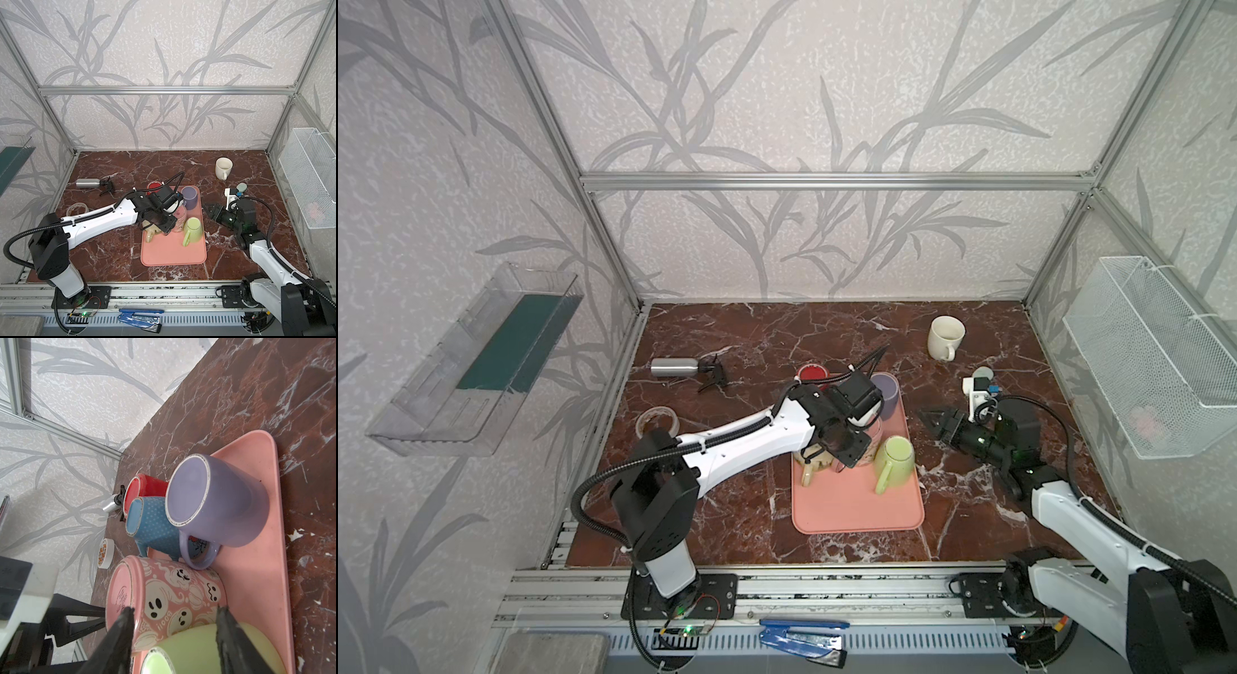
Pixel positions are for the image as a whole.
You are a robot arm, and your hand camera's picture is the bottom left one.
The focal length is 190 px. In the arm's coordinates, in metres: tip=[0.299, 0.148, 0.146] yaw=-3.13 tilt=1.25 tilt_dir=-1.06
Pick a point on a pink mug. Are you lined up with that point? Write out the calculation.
Pink mug: pixel (166, 600)
Spot straight below the gripper: (300, 617)
Gap right in the picture: about -0.076 m
Gap up in the picture: about 0.015 m
Picture right, in the arm's axes = (cos(yaw), sin(yaw)) = (cos(-3.13), sin(-3.13)) = (-1.000, -0.012)
Picture up, in the arm's axes = (-sin(yaw), cos(yaw)) = (0.012, -1.000)
Move = gap right * picture right + gap up * picture up = -0.076 * (-1.000, -0.012) + 0.015 * (0.012, -1.000) = (0.076, -0.014) m
Goal = tip + move = (0.299, 0.148) + (0.076, -0.014) = (0.375, 0.134) m
Distance to move = sqrt(0.076^2 + (-0.014)^2) = 0.077 m
Lined up (within 0.02 m)? 0.077 >= 0.02, so no
